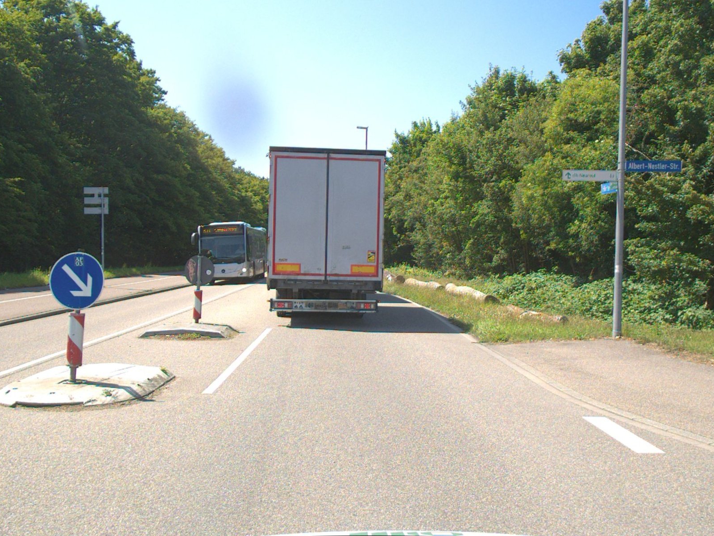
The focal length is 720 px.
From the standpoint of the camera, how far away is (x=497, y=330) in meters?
13.8

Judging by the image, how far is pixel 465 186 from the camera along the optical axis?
38.7 m

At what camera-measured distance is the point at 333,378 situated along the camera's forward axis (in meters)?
9.30

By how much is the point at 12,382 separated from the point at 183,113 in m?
68.4

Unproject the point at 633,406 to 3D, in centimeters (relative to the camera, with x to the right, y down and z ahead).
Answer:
(298, 142, 771)

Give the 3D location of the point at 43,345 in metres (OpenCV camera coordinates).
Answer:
(-5.43, 1.29, 12.59)

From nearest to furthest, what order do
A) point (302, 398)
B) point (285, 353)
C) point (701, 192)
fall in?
point (302, 398), point (285, 353), point (701, 192)

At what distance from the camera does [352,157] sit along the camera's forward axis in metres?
15.3

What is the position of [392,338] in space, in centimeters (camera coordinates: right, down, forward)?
(70, 131, 1402)

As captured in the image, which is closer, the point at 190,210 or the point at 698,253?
the point at 698,253

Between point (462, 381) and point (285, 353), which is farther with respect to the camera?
point (285, 353)

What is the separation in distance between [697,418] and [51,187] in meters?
43.2

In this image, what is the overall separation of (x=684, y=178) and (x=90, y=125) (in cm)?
4386

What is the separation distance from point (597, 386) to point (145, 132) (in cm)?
4886

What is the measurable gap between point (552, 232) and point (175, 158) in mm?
38758

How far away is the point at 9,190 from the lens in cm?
3759

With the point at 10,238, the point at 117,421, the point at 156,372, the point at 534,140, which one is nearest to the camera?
the point at 117,421

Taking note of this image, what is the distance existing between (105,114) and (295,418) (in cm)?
4816

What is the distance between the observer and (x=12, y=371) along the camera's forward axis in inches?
378

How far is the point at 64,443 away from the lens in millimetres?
5998

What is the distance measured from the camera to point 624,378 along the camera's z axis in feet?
30.3

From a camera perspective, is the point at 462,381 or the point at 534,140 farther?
the point at 534,140

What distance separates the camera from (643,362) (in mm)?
10509
